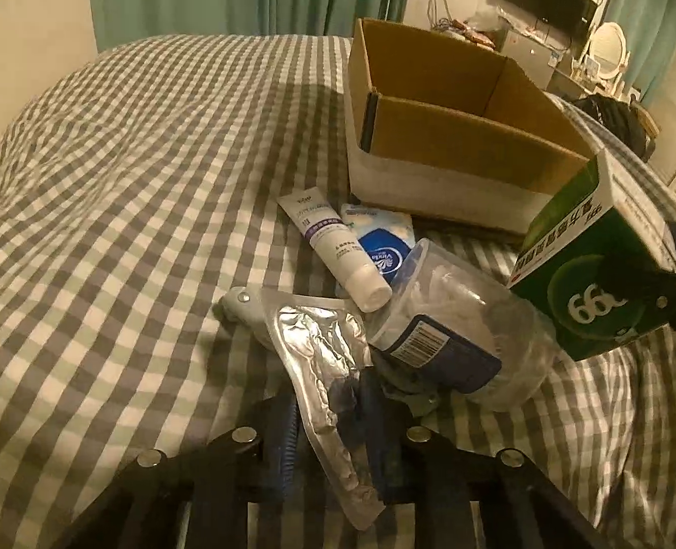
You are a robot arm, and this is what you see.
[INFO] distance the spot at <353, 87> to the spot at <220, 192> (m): 0.137
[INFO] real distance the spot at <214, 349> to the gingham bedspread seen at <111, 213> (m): 0.113
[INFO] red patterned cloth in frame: No.
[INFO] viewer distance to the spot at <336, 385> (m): 0.115
